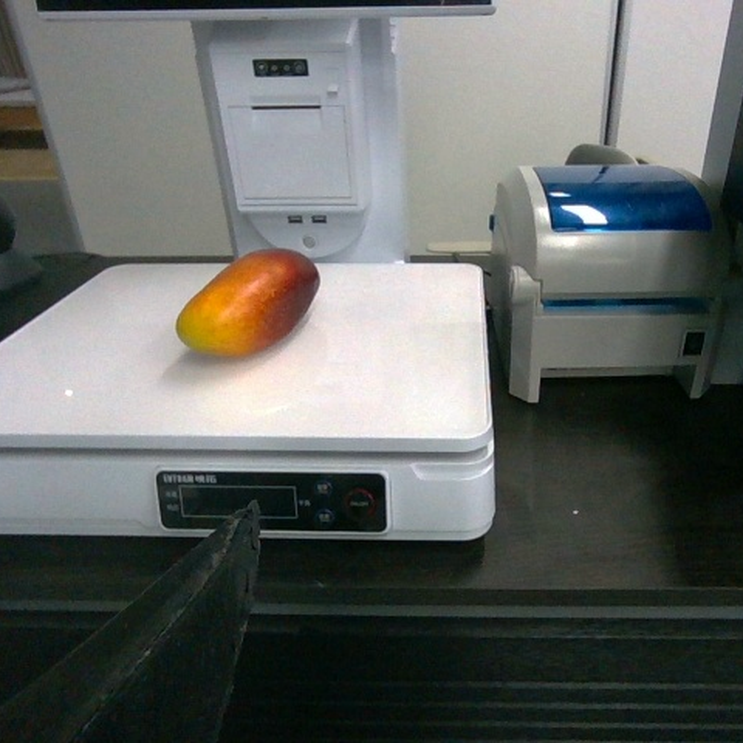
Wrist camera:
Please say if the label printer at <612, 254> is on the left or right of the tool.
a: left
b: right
b: right
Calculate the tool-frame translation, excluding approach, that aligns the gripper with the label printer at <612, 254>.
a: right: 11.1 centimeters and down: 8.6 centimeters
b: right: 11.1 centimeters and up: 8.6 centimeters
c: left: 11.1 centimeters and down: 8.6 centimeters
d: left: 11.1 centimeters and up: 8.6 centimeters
a: right: 11.1 centimeters and down: 8.6 centimeters
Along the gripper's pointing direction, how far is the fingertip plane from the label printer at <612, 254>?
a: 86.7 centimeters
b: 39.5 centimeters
b: 39.5 centimeters
